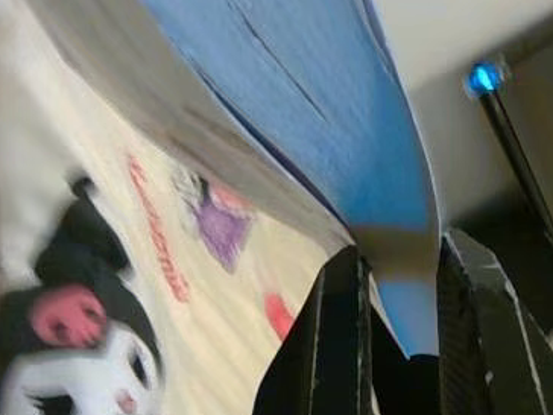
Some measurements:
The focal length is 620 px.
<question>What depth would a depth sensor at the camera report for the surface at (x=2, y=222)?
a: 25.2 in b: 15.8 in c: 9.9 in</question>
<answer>b</answer>
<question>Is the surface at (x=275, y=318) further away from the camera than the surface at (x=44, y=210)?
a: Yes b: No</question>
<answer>a</answer>
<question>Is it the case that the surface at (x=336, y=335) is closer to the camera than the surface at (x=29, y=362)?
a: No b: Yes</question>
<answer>b</answer>
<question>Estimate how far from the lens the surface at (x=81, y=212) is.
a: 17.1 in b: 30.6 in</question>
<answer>a</answer>
